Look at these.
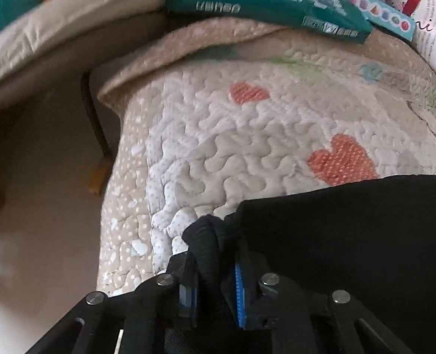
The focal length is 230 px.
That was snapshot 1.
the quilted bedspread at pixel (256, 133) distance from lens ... 7.9 inches
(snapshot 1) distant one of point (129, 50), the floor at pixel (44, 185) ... The floor at pixel (44, 185)
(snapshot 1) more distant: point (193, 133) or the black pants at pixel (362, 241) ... Point (193, 133)
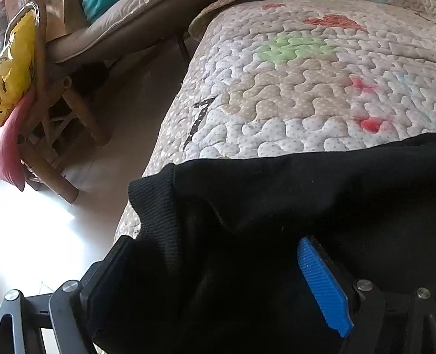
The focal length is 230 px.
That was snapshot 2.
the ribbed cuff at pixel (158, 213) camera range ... 4.4 inches
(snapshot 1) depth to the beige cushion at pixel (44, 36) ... 6.5 inches
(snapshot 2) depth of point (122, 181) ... 25.7 inches
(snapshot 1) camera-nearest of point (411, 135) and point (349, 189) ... Point (349, 189)
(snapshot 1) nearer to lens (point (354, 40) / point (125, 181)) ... Point (125, 181)
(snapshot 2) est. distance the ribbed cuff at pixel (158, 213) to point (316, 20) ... 13.3 inches
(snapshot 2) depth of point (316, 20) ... 10.2 inches
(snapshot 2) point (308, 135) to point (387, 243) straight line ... 3.6 inches
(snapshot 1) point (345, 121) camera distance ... 9.2 inches
